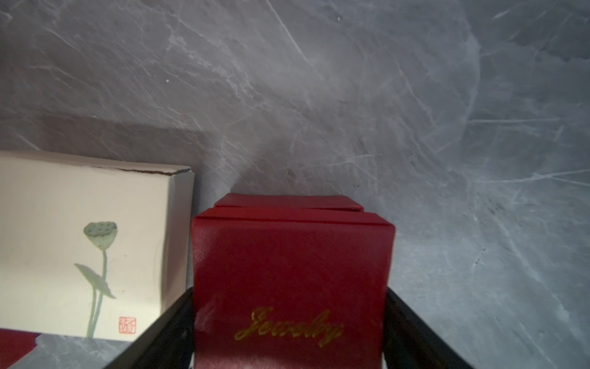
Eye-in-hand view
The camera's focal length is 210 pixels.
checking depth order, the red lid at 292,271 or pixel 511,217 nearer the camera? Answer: red lid at 292,271
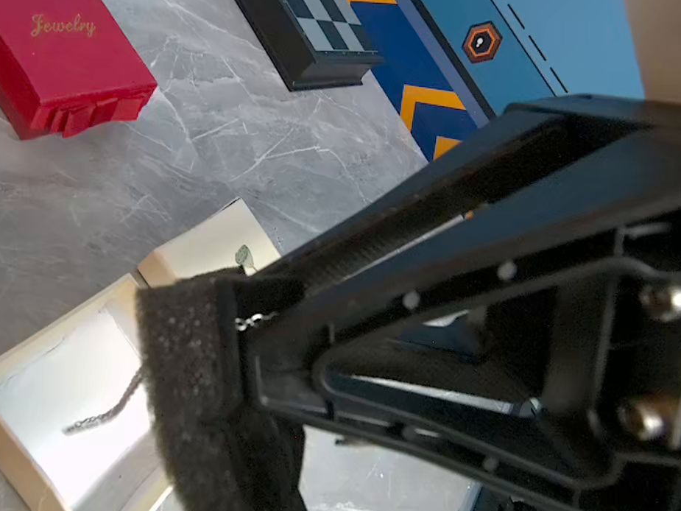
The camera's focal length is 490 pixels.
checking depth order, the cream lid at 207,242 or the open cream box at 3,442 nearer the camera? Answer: open cream box
